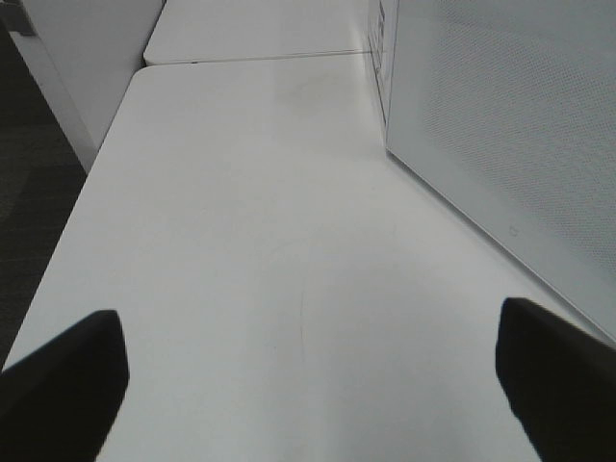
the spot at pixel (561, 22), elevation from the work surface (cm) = 22.1
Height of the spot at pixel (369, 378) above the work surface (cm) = 0.0
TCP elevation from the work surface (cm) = 25.8
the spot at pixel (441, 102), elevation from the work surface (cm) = 11.1
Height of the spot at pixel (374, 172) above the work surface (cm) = 0.0
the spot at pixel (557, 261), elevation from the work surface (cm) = 3.7
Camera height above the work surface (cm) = 36.7
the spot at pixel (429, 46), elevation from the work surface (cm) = 15.3
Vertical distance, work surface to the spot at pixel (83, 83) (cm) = 6.7
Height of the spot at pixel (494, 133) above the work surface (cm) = 11.8
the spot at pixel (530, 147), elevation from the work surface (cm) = 12.5
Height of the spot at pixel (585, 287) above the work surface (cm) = 3.4
